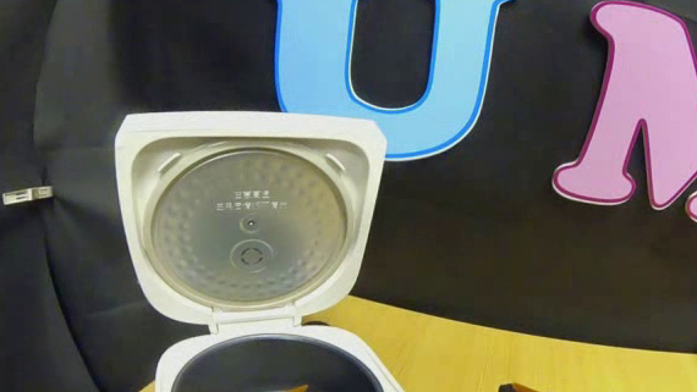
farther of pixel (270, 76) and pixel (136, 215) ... Pixel (270, 76).
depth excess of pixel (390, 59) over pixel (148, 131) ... 0.190m.
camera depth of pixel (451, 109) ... 0.467m.
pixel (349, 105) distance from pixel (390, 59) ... 0.090m.
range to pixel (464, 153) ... 0.491m.
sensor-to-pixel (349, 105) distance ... 0.513m.
